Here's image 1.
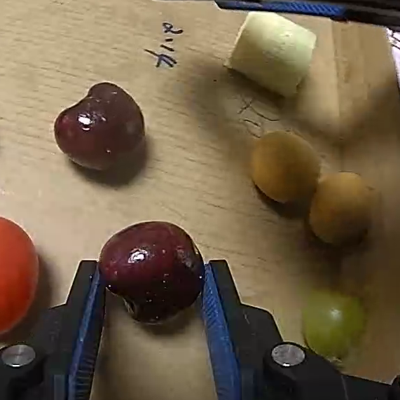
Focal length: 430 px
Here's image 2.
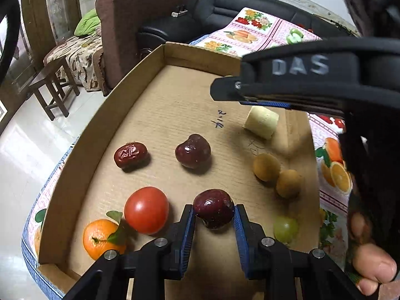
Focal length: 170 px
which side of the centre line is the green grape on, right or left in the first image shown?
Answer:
Right.
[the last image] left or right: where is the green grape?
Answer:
Right.
